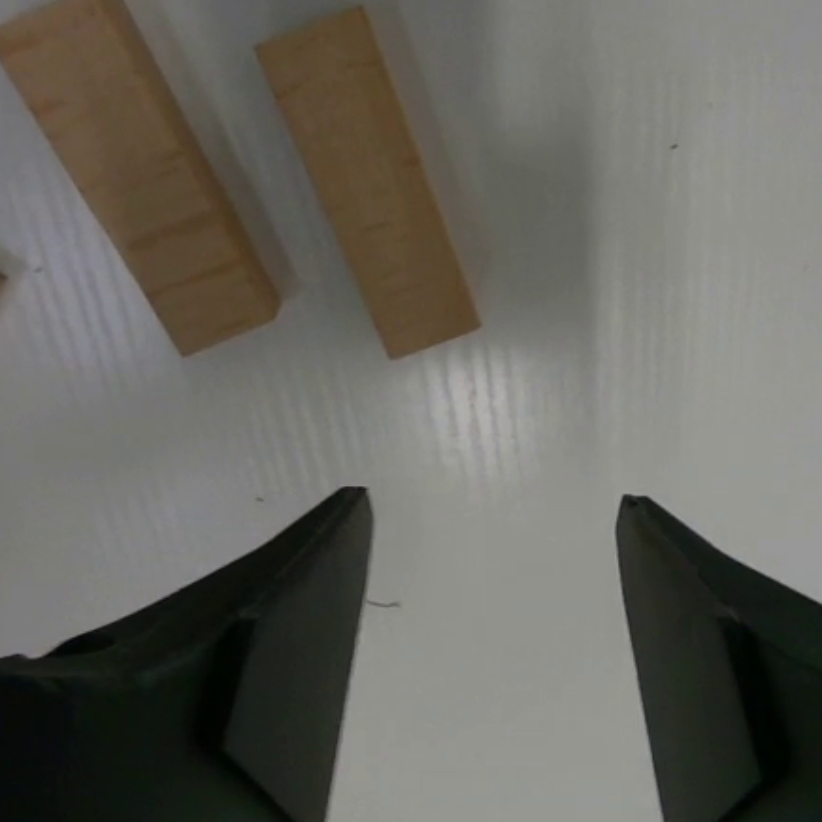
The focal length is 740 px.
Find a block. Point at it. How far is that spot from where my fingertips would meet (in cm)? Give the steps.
Where the fingertips would meet: at (486, 520), depth ≈ 14.9 cm
Block: at (78, 59), depth ≈ 14.7 cm
Forward = object depth - fingertip depth = 14.7 - 14.9 = -0.2 cm
Right of the fingertips ≈ -8.2 cm
Down from the fingertips ≈ -9.2 cm
Total distance = sqrt(forward^2 + right^2 + down^2) = sqrt((-0.2)^2 + (-8.2)^2 + (-9.2)^2) = 12.3 cm
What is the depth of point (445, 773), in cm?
26.1
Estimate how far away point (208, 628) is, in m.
0.082
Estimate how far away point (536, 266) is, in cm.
19.0
